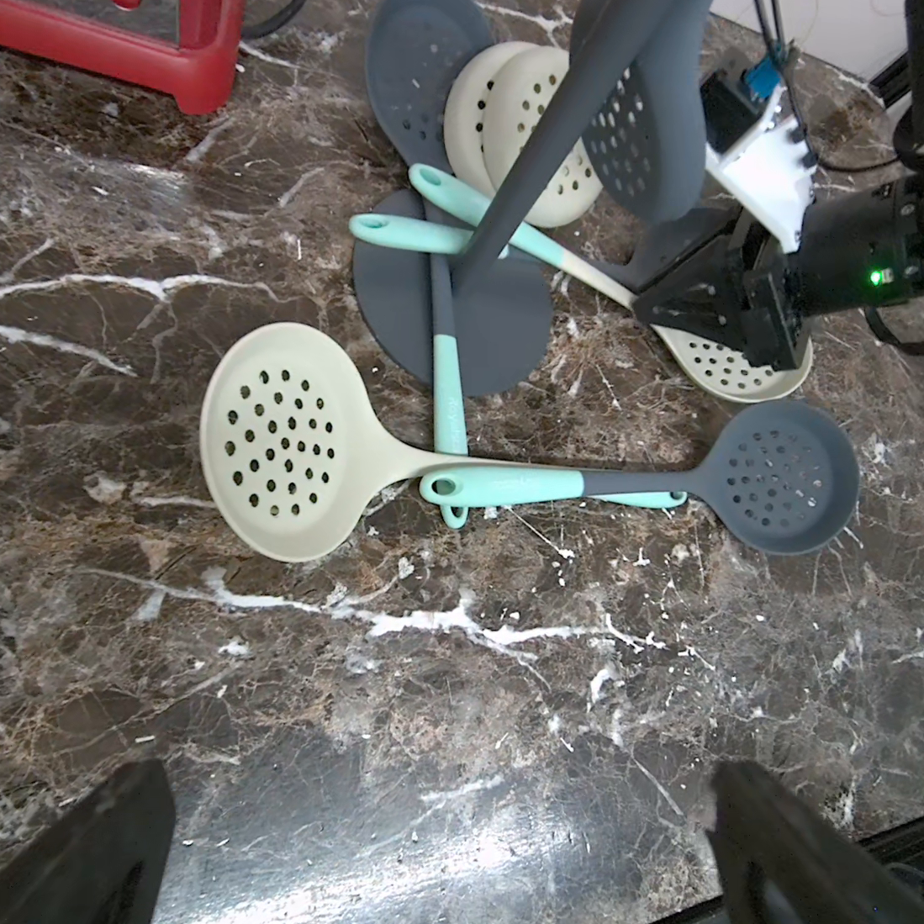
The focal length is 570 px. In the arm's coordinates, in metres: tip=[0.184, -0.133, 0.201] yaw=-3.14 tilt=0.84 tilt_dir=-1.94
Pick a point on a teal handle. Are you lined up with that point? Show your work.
Teal handle: at (436, 186)
Where the gripper would land if lowered straight down: (285, 701)
Gap right in the image ≈ 0.062 m
Gap up in the image ≈ 0.268 m
Image right, in the arm's axes = (cos(yaw), sin(yaw)) = (cos(-3.14), sin(-3.14)) = (-1.000, -0.002)
Image up, in the arm's axes = (-sin(yaw), cos(yaw)) = (0.002, -1.000)
Move = gap right · image right + gap up · image up = 0.062 · (-1.000, -0.002) + 0.268 · (0.002, -1.000) = (-0.061, -0.268) m
Goal = tip + move = (0.184, -0.133) + (-0.061, -0.268) = (0.123, -0.401) m
Length of the move = √((-0.061)² + (-0.268)²) = 0.275 m
Lined up (within 0.02 m)? 0.275 ≥ 0.02, so no
